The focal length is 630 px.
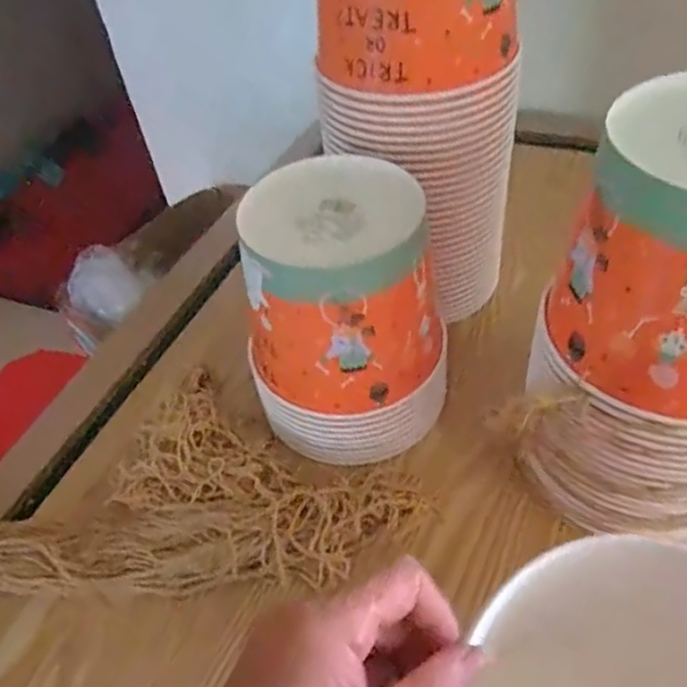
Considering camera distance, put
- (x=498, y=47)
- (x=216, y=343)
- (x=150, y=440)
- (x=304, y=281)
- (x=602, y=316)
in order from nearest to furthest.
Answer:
(x=602, y=316), (x=304, y=281), (x=498, y=47), (x=150, y=440), (x=216, y=343)

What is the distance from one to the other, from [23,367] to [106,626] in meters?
0.566

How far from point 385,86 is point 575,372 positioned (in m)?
0.240

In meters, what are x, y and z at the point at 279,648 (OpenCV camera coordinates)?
(-0.023, 0.110, 0.228)

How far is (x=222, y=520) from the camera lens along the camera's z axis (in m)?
0.461

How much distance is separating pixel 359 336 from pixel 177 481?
0.607 ft

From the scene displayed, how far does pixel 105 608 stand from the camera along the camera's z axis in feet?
1.467

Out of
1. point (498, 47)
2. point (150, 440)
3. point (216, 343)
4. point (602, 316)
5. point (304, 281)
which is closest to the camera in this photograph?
point (602, 316)

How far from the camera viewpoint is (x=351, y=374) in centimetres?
44.4

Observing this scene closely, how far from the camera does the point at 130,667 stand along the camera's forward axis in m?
0.424

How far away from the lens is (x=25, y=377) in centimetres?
89.7

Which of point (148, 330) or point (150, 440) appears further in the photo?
point (148, 330)

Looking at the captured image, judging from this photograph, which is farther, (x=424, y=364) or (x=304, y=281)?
(x=424, y=364)

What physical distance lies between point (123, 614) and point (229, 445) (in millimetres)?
144

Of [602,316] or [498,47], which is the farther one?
[498,47]

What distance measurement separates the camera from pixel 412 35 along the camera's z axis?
42.3 centimetres

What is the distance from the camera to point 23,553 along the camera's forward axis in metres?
0.483

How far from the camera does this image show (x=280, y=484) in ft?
1.573

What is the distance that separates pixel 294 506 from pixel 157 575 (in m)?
0.110

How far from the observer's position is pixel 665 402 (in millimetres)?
345

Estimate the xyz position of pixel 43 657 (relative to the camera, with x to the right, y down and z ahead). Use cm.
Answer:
(-20.6, 21.5, 43.2)

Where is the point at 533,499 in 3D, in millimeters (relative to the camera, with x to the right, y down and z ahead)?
(146, 120, 483)

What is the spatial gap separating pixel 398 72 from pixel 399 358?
200 millimetres
